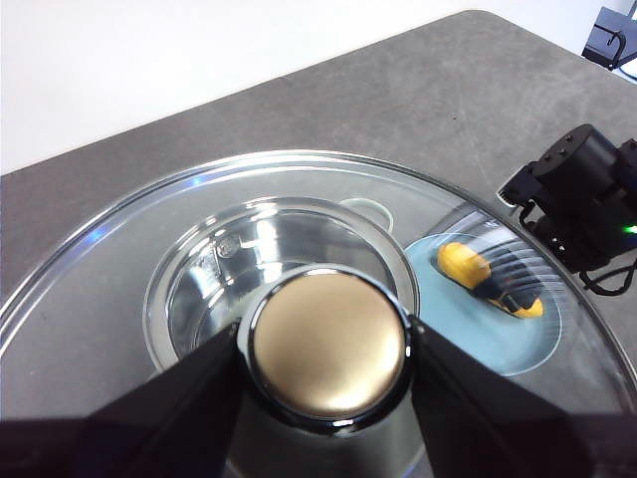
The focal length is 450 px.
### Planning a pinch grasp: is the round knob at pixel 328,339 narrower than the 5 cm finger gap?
Yes.

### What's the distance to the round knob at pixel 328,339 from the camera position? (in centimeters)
10.4 cm.

